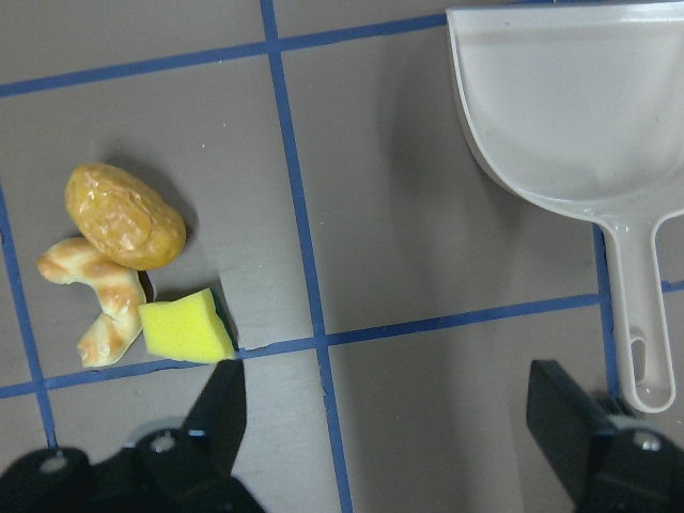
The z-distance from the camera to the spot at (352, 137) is forty centimetres.
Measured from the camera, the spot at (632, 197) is forty centimetres away.
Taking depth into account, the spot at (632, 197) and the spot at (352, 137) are twenty-three centimetres apart.
